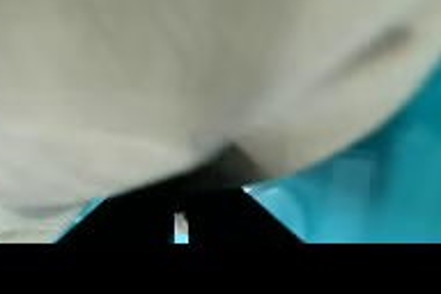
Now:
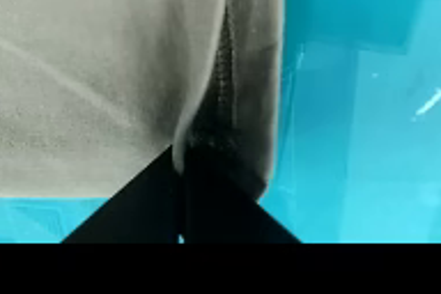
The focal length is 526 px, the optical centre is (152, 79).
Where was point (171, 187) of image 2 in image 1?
on the gripper
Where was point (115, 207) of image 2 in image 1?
on the gripper
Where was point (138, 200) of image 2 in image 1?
on the gripper
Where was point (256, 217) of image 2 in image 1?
on the gripper
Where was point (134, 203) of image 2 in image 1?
on the gripper
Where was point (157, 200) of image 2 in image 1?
on the gripper
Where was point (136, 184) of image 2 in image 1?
on the gripper
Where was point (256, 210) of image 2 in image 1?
on the gripper
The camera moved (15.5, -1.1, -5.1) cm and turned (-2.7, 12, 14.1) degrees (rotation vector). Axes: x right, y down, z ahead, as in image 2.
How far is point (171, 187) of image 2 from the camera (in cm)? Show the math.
Same point in image 1: it moves with the camera, so can't triangulate
Depth by eye ≈ 13.7 cm
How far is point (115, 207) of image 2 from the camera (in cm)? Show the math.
Same point in image 1: it moves with the camera, so can't triangulate
Depth by eye ≈ 12.2 cm
